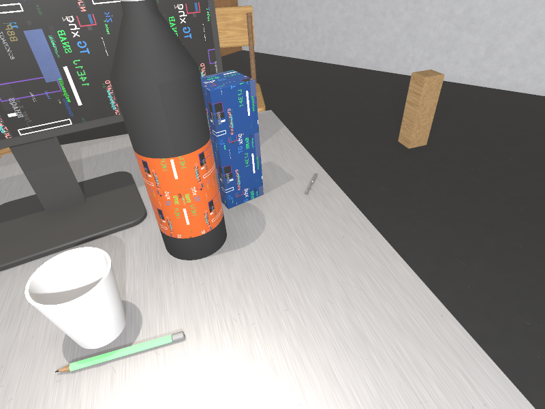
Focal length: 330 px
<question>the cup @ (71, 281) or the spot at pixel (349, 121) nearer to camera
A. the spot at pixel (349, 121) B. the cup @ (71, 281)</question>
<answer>B</answer>
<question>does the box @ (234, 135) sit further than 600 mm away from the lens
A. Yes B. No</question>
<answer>B</answer>
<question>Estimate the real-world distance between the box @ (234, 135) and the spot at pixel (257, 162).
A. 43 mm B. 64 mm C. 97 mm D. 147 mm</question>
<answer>B</answer>
